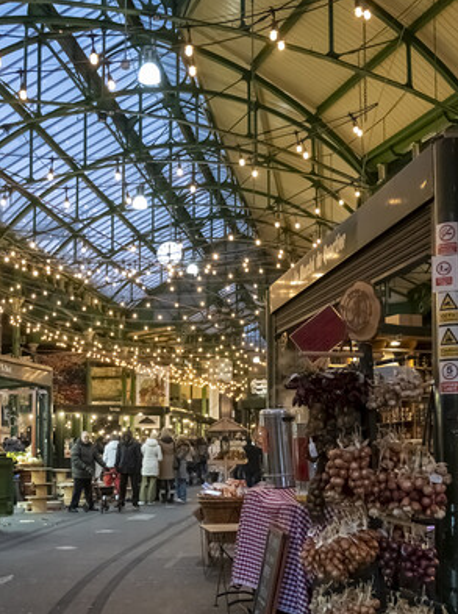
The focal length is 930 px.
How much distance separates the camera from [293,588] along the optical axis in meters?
6.25

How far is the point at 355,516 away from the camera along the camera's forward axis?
5669 millimetres

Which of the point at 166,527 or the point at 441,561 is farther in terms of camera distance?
the point at 166,527

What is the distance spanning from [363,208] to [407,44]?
7334mm

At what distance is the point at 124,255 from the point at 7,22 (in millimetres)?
19139

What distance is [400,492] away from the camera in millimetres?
5517

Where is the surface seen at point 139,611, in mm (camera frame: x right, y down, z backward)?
(-772, 2628, -8067)

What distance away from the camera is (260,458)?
1885 centimetres

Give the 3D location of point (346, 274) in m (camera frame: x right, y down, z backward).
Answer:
(1.08, -0.30, -8.57)

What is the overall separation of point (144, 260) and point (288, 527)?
27.0 metres

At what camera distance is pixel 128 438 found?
1942 centimetres

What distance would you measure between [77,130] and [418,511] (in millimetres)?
17867

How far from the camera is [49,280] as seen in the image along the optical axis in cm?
3078

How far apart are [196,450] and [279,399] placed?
24736 mm

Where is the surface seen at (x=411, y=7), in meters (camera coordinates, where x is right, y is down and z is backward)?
(2.67, -4.38, -13.50)

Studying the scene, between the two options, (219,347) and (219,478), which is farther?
(219,347)

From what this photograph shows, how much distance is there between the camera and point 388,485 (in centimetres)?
552

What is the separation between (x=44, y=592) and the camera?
902cm

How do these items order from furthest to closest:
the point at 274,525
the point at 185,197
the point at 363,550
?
the point at 185,197 > the point at 274,525 > the point at 363,550

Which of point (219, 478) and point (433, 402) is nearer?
point (433, 402)

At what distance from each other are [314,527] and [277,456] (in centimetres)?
229

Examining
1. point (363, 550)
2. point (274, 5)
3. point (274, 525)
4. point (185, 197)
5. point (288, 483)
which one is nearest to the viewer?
point (363, 550)

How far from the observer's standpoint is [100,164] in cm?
2049
